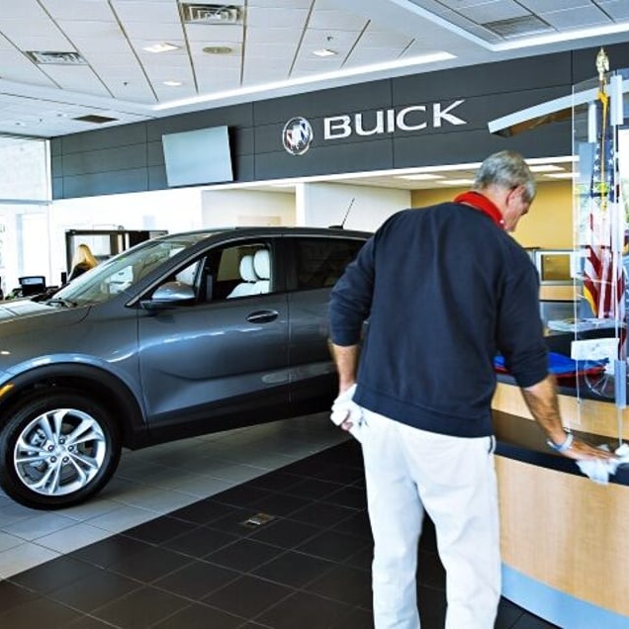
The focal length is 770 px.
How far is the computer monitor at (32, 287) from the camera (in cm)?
1042.2
